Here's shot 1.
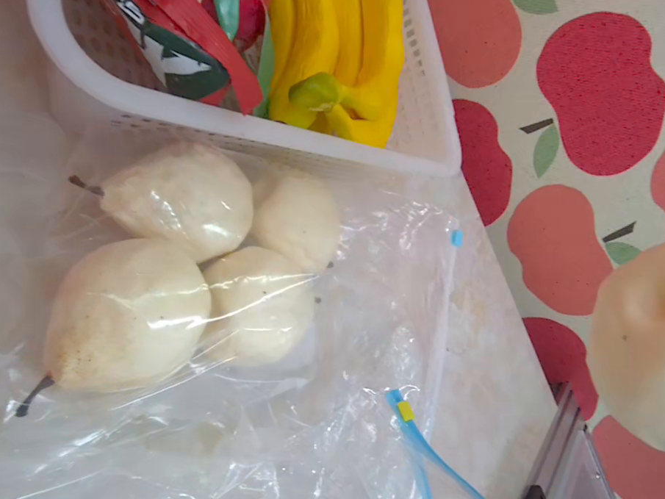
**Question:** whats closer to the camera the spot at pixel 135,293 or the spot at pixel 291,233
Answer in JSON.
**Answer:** {"estimate": "spot at pixel 135,293"}

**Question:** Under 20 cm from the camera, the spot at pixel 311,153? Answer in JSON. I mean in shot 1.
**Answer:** {"estimate": false}

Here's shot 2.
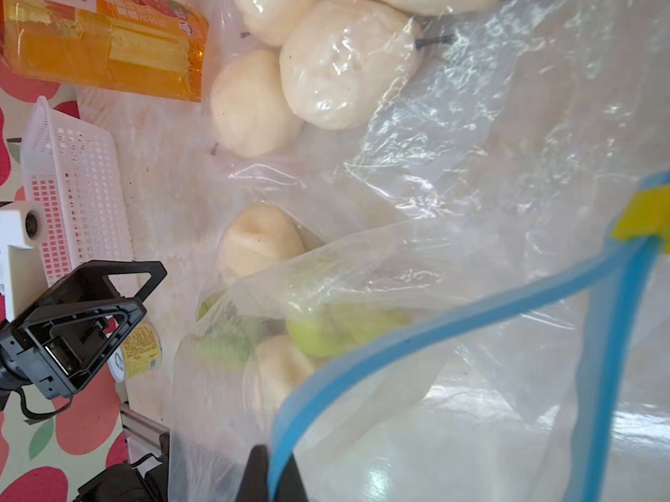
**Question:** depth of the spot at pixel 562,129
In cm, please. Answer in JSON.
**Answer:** {"estimate_cm": 21.0}

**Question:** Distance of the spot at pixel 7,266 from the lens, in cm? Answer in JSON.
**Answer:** {"estimate_cm": 21.8}

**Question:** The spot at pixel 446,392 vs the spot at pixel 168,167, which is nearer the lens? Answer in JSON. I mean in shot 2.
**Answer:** {"estimate": "spot at pixel 446,392"}

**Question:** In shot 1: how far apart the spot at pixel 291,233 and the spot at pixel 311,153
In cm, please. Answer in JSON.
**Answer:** {"estimate_cm": 5.3}

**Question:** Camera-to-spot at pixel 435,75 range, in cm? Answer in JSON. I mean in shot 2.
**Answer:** {"estimate_cm": 24.2}

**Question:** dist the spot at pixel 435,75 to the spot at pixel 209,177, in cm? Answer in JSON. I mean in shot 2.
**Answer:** {"estimate_cm": 26.3}

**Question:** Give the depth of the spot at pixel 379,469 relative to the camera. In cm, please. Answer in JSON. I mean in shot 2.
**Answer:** {"estimate_cm": 30.5}

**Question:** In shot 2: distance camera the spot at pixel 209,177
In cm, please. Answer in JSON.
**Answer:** {"estimate_cm": 40.4}

